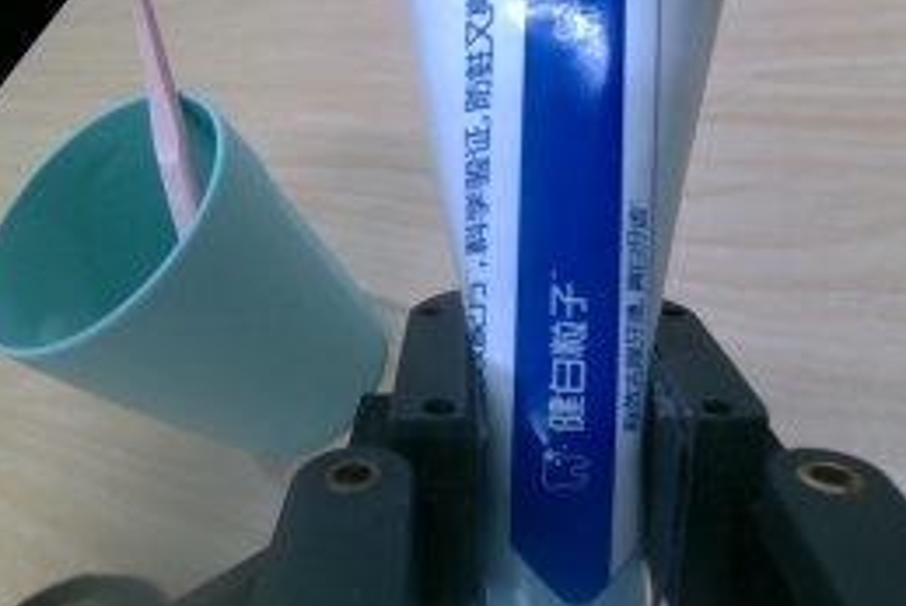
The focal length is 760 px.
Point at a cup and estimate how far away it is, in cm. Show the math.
Location: (215, 327)
Edges: (140, 408), (254, 152)
Size in pixels = sqrt((254 - 140)**2 + (408 - 152)**2) = 280 px
Real size ~ 7.6 cm
Distance = focal length * real size / size in pixels = 760 * 7.6 / 280 = 20.6 cm
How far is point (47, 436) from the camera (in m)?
0.324
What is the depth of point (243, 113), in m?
0.385
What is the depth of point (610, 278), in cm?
8.4
